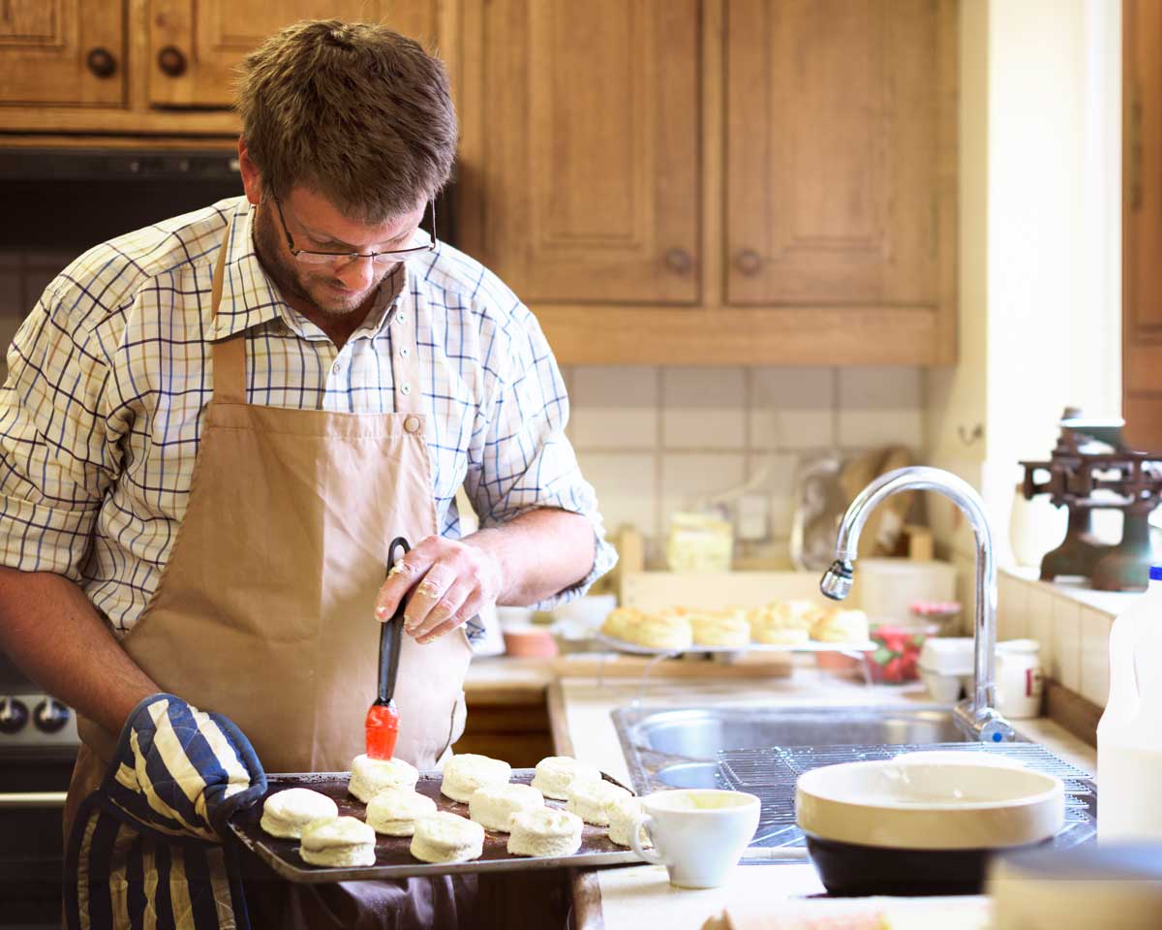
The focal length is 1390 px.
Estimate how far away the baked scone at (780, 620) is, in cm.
213.3
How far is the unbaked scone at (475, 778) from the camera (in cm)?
124.3
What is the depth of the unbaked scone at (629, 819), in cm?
113.5
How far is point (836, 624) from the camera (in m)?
2.100
